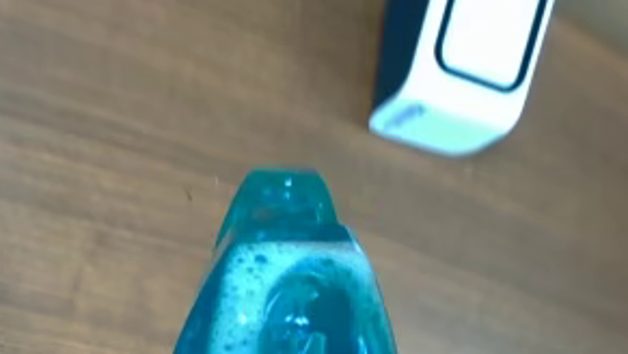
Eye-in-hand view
The distance from the camera to the spot at pixel (102, 156) comes out to 15 inches.
Relative to the camera, the spot at pixel (115, 311) sits at a depth of 15 inches.
From the lens, the spot at pixel (16, 188) is about 14 inches away.
